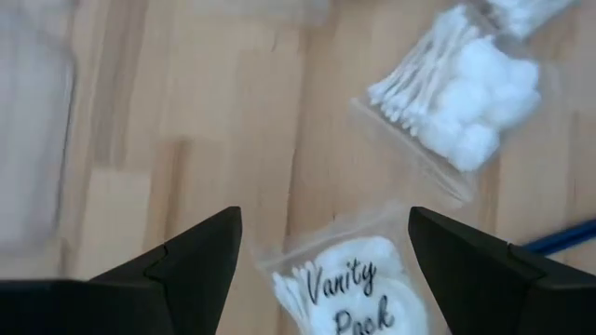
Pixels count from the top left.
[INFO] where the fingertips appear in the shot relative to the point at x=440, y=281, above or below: above
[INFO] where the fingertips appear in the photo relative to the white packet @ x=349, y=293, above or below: above
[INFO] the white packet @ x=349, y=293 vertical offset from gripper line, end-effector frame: 6.6 centimeters down
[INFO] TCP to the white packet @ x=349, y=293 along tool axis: 3.7 centimeters
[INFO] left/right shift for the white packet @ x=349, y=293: 1.7 centimeters to the right
